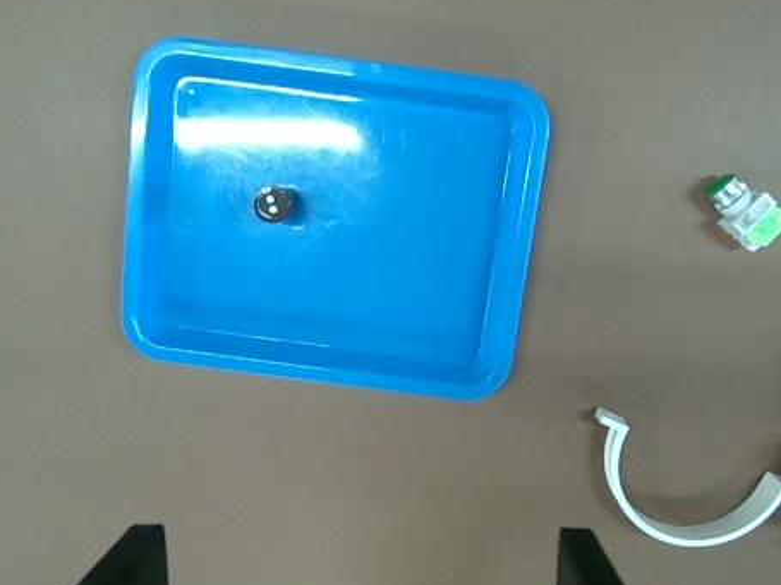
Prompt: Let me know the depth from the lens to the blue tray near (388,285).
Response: 579 mm or so.

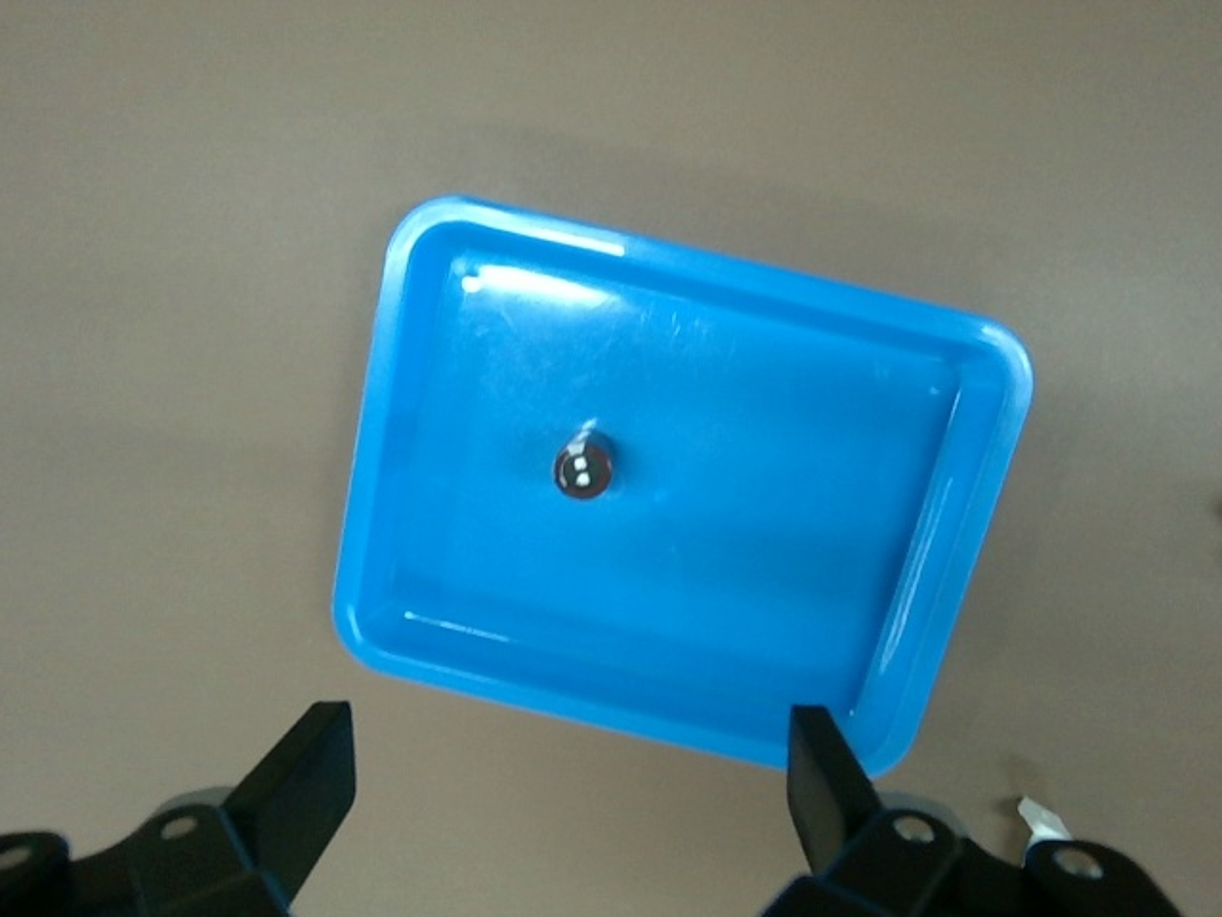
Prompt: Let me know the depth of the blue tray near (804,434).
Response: 406 mm or so.

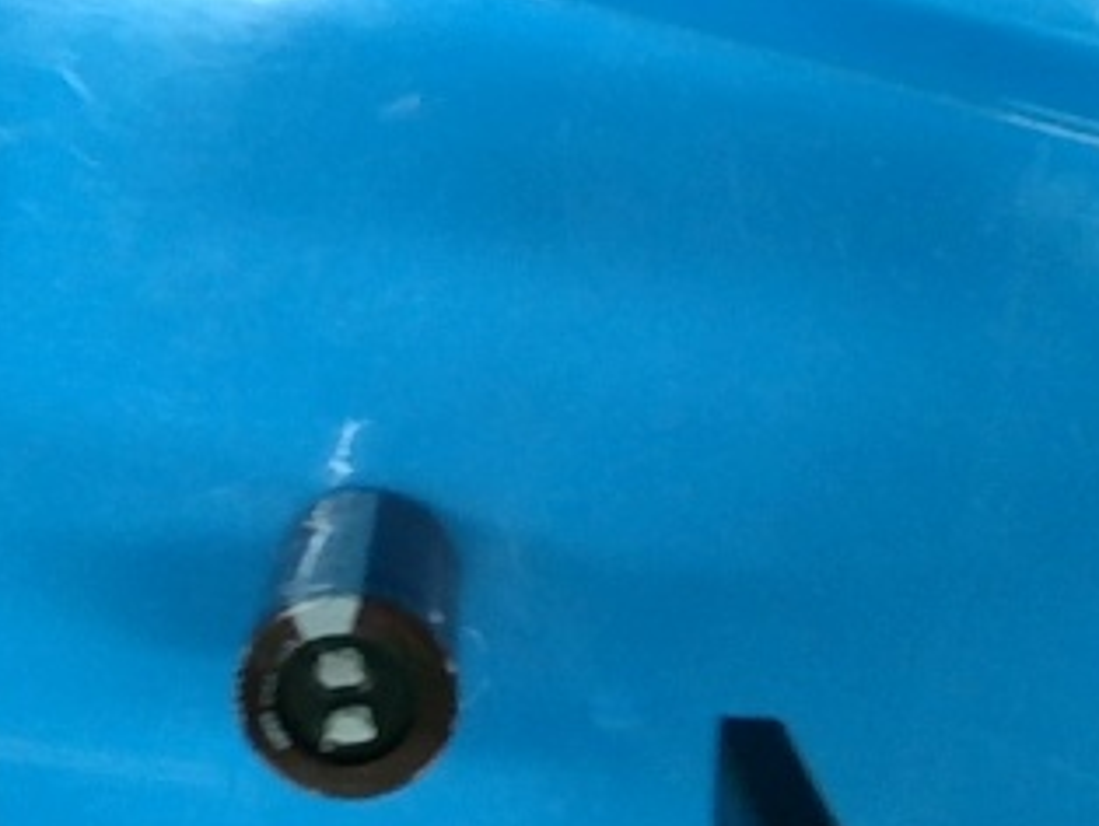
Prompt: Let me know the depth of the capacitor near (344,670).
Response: 179 mm or so.

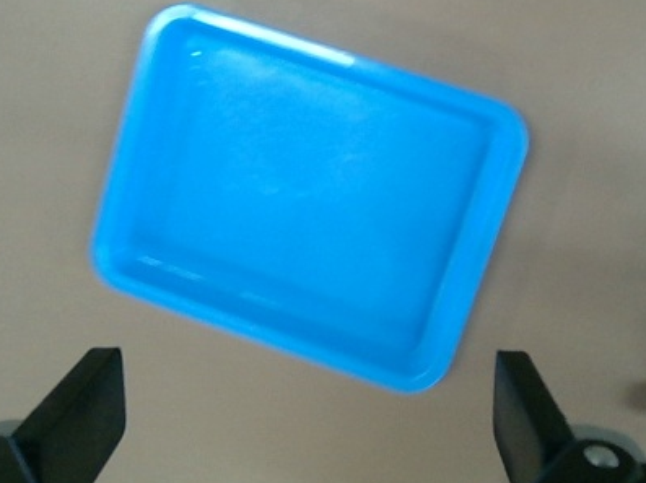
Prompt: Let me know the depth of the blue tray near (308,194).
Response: 563 mm or so.

